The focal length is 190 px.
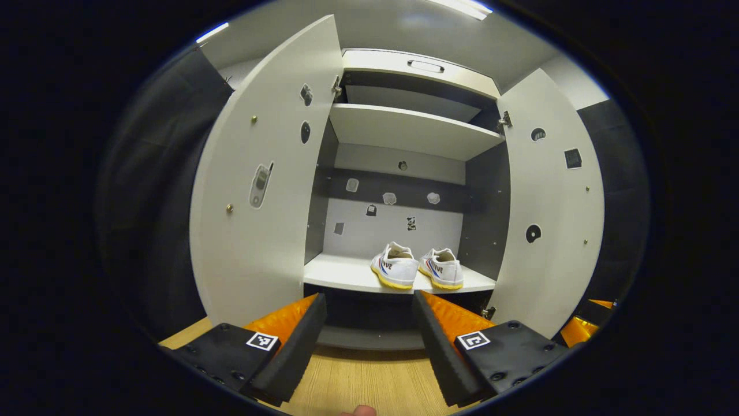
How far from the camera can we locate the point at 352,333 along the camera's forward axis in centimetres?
40.0

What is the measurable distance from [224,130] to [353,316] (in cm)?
60.1

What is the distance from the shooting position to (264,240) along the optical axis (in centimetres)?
20.3

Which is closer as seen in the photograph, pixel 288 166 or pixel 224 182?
pixel 224 182

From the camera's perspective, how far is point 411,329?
43.6cm

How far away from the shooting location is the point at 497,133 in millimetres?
410

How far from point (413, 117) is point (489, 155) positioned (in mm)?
287

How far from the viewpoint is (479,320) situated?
0.265 ft

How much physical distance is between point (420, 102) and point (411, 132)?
0.173m

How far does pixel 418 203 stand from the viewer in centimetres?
65.2

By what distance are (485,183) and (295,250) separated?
0.572m

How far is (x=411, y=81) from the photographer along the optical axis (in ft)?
1.355

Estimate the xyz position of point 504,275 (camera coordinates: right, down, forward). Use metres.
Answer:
(0.330, 0.174, 0.333)

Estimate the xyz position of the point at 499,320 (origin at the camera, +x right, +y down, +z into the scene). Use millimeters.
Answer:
(316, 297, 282)

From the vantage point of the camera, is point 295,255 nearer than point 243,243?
No

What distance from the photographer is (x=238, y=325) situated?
12.7 centimetres

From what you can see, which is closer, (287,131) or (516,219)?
(287,131)

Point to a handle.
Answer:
(426, 65)
